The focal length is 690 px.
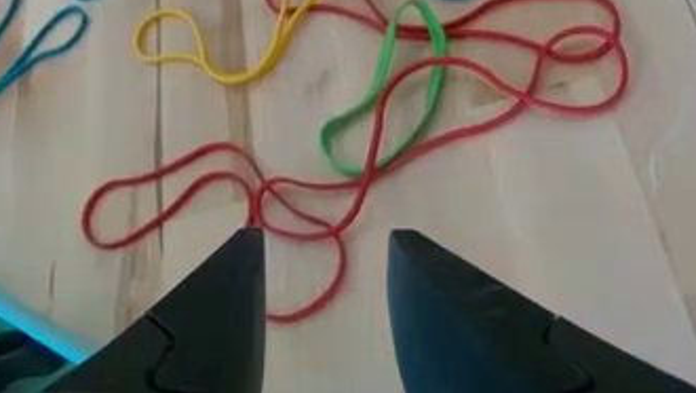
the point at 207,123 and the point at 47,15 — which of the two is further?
the point at 47,15

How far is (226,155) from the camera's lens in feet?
0.918

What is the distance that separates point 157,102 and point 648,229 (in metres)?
0.202

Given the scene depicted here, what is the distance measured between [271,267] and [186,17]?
0.440 ft

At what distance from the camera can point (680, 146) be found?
8.96 inches

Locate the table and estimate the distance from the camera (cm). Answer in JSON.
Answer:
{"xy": [321, 290], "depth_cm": 24.7}

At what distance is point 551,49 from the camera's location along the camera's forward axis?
0.252 metres

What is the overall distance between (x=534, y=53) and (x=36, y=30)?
256mm

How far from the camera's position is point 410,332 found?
0.312ft

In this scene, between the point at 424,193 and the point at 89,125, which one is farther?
the point at 89,125

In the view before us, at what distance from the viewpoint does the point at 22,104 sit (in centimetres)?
33.0

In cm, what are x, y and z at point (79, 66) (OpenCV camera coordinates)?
(-13.5, -6.5, 32.7)

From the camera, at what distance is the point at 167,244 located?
0.897 ft

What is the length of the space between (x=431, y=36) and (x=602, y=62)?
0.203 feet

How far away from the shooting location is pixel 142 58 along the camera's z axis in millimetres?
314

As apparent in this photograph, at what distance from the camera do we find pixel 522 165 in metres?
0.241

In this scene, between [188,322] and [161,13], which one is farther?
[161,13]

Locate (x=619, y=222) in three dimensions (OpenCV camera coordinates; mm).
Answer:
(83, 8, 225)
